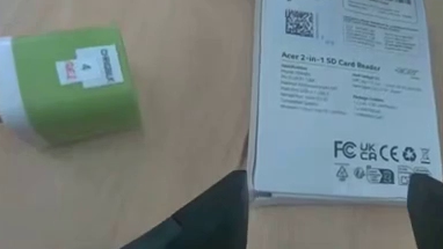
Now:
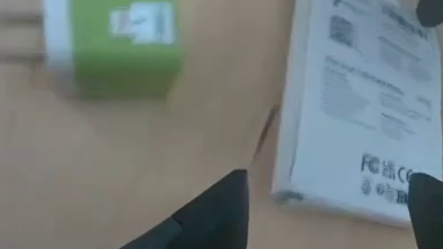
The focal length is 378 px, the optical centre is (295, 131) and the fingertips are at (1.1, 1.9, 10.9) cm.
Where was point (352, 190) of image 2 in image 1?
[327, 178]
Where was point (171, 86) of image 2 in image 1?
[138, 119]
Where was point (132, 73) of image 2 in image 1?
[92, 116]
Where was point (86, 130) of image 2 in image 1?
[67, 176]
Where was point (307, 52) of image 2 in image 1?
[261, 55]
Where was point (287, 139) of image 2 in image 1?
[252, 143]
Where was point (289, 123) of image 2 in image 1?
[255, 127]
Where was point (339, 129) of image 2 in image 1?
[306, 121]
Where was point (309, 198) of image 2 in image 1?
[277, 194]
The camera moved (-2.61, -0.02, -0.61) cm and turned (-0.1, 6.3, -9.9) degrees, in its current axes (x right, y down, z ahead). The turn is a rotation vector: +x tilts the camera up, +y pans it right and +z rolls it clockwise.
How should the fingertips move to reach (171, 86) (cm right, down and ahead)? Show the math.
Match in image 1: (138, 119)
Lens distortion: small
Without the rotation = (138, 119) rotated by (0.1, -6.3, 9.9) degrees = (92, 86)
Parallax in x = 92 − 171 = -79 px
Pixels from centre = 92 − 295 = -203 px
Depth = (focal length × move right − pixels from centre × move ahead) / parallax = (378 × (-2.61) − (-203) × (-0.61)) / (-79) = (-986.58 − 123.83) / (-79) = -1110.41 / (-79) = 14.1 cm
Right of the camera = (x − centre x) × depth / focal length = (171 − 295) × 14.1 / 378 = -4.6 cm
Down from the camera = (y − centre y) × depth / focal length = (86 − 131) × 14.1 / 378 = -1.7 cm
From the fingertips = (right, down, depth) − fingertips = (-4.6, -1.7, 14.1) − (1.1, 1.9, 10.9) = (-5.7, -3.6, 3.2) cm
Is that point where the fingertips would close? no
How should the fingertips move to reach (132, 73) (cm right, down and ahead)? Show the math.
Match in image 1: (92, 116)
Lens distortion: small
Without the rotation = (92, 116) rotated by (0.1, -6.3, 9.9) degrees = (41, 73)
Parallax in x = 41 − 132 = -91 px
Pixels from centre = 41 − 295 = -254 px
Depth = (focal length × move right − pixels from centre × move ahead) / parallax = (378 × (-2.61) − (-254) × (-0.61)) / (-91) = (-986.58 − 154.94) / (-91) = -1141.52 / (-91) = 12.5 cm
Right of the camera = (x − centre x) × depth / focal length = (132 − 295) × 12.5 / 378 = -5.4 cm
Down from the camera = (y − centre y) × depth / focal length = (73 − 131) × 12.5 / 378 = -1.9 cm
From the fingertips = (right, down, depth) − fingertips = (-5.4, -1.9, 12.5) − (1.1, 1.9, 10.9) = (-6.5, -3.8, 1.6) cm
Is that point where the fingertips would close? no
